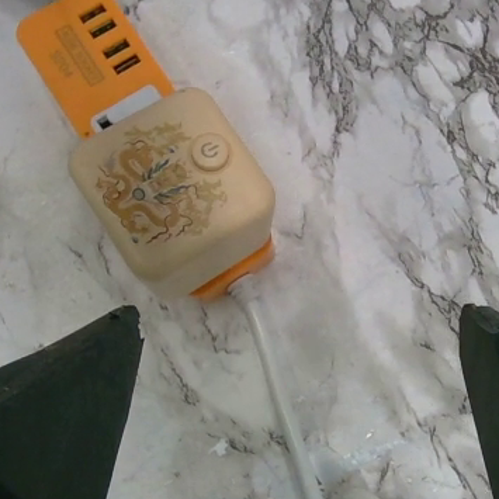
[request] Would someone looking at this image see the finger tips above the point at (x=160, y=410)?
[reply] yes
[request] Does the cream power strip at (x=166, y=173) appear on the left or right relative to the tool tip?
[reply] left
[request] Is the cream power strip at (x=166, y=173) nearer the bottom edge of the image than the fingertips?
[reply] no
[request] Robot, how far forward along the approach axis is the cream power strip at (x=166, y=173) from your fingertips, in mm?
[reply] 61
